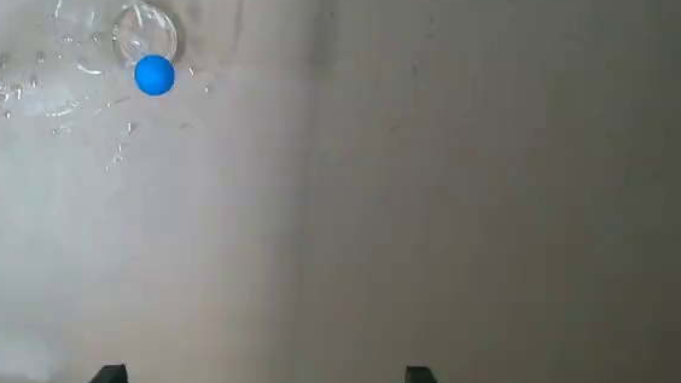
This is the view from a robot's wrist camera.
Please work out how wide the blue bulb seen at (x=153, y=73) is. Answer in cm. 3.3 cm, roughly.
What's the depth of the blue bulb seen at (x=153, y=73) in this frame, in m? 0.390 m or so.
